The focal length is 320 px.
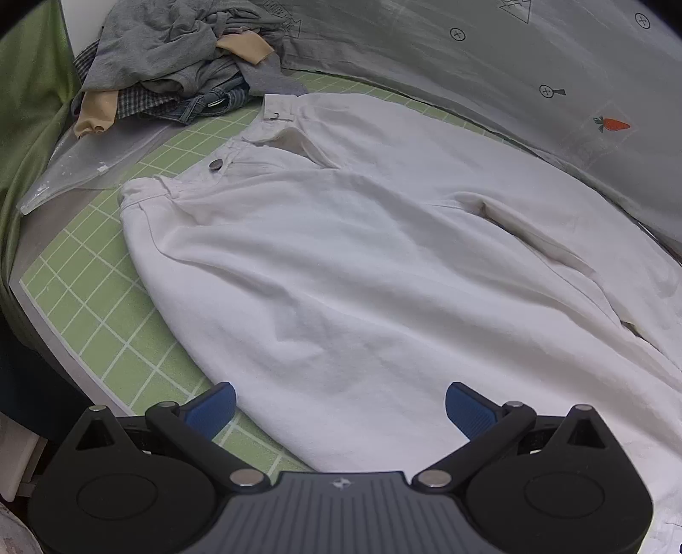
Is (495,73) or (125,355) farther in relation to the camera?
(495,73)

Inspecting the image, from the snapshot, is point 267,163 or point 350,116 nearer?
point 267,163

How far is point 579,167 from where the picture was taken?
0.435m

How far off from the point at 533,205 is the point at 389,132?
206 millimetres

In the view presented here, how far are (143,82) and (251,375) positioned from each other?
475 mm

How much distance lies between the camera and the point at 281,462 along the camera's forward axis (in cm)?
18.3

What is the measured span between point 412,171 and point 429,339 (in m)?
0.207

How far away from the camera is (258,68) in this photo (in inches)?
15.41

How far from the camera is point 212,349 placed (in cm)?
19.6

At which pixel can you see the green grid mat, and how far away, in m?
(85, 290), 0.229 m

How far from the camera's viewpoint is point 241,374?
0.642 feet

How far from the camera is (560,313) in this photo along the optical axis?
0.804 ft

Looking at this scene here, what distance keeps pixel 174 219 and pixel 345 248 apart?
0.515 feet

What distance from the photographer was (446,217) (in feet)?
0.868

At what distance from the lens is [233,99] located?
0.384 m

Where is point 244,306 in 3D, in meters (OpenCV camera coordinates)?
(-0.066, -0.003, 0.214)

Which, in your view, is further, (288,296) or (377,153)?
(377,153)

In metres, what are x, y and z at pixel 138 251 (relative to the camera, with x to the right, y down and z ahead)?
(-0.159, -0.047, 0.213)

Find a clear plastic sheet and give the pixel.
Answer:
(85, 157)
